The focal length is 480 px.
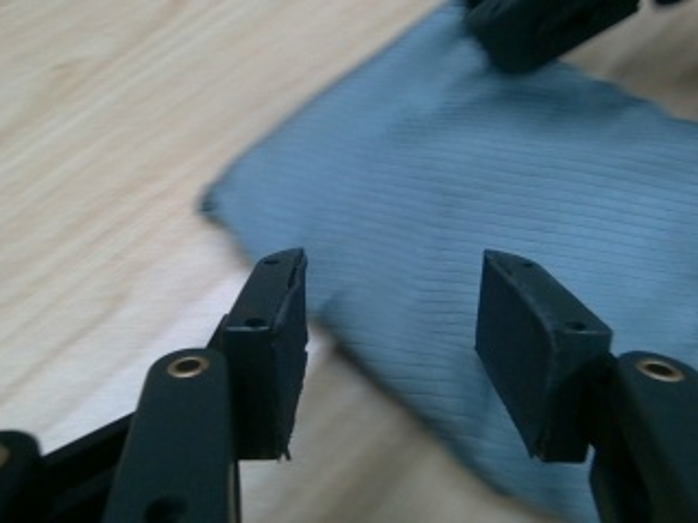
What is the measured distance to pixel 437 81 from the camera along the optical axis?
6.26 inches

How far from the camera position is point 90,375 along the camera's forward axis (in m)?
0.119

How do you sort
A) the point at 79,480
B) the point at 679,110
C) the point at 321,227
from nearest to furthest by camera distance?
1. the point at 79,480
2. the point at 321,227
3. the point at 679,110

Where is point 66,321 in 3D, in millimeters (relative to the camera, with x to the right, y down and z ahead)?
(-76, 16, 126)

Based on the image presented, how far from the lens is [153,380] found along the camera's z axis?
6.5 cm

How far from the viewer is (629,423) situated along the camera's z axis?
0.060 meters

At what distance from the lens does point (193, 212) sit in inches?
5.53

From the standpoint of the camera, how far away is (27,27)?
184 millimetres

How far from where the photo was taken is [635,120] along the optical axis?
5.92 inches

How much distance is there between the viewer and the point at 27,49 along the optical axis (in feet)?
0.582

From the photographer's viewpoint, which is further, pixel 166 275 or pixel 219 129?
pixel 219 129

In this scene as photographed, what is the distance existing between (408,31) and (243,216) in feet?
0.306

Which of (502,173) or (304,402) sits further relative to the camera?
(502,173)

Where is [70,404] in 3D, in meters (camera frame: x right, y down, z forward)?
(-0.068, 0.035, 0.116)

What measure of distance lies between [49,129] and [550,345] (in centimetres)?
16.8

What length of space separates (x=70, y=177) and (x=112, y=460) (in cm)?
11.4

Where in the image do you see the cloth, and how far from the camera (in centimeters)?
(539, 205), 13.7 centimeters

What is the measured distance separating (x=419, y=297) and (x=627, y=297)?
54mm
